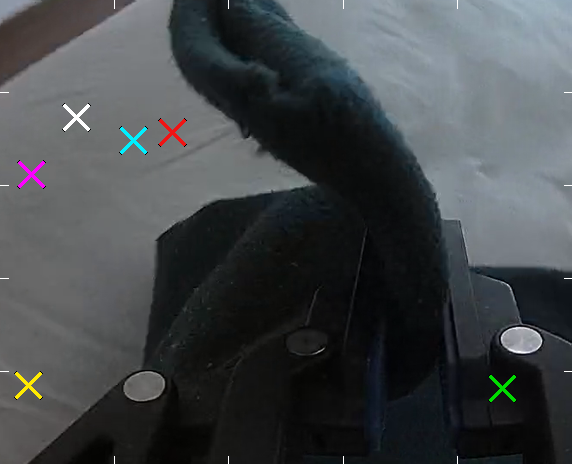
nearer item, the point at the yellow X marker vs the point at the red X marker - the point at the yellow X marker
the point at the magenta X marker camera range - 22.6cm
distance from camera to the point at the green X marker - 7.3cm
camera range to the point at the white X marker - 24.9cm
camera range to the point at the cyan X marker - 24.8cm
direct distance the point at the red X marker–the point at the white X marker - 5.0cm
